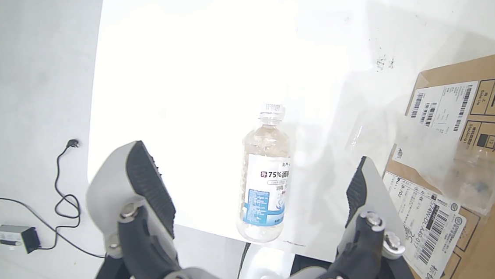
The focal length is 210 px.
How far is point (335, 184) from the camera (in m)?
0.317
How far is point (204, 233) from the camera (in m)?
0.978
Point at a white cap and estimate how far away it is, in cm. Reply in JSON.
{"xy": [272, 112], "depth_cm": 26.1}
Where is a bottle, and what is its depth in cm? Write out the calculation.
Pixel: (265, 171)
Endpoints: (260, 242), (270, 104)
Size in the image = sqrt((270 - 260)^2 + (242 - 104)^2) = 138 px
Physical size ≈ 18.1 cm
Depth = focal length * physical size / size in the image = 210 * 18.1 / 138 = 27.5 cm
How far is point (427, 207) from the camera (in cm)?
20.8
